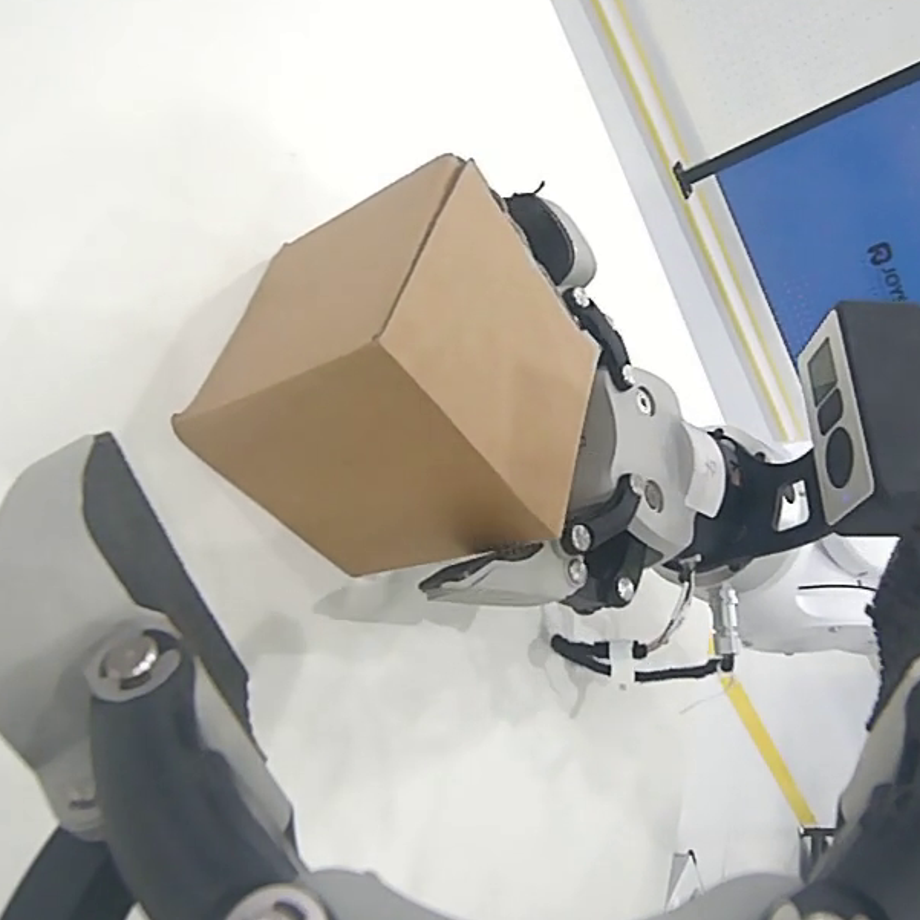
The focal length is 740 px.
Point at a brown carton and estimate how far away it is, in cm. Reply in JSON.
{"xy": [397, 389], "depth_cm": 17.0}
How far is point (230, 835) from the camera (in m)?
0.063
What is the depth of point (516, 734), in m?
0.308
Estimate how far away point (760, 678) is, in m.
2.416
